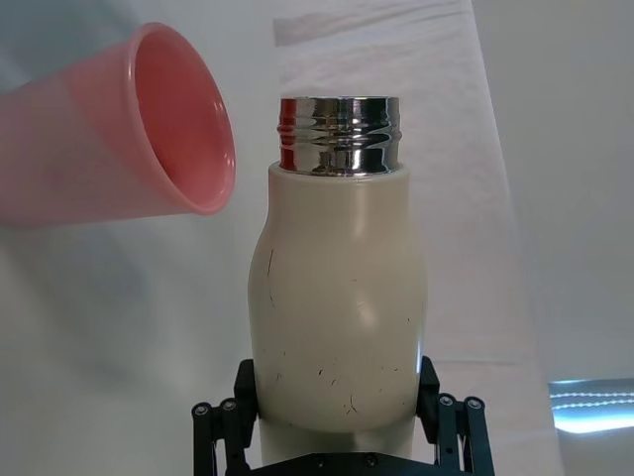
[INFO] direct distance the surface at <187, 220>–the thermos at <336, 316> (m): 0.20
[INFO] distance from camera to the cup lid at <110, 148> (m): 0.12
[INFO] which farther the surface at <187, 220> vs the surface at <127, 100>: surface at <187, 220>
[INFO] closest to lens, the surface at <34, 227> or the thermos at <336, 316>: thermos at <336, 316>
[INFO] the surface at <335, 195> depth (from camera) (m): 0.11
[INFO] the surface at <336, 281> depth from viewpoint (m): 0.12
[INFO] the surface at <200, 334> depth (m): 0.28
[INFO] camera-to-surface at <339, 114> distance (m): 0.11
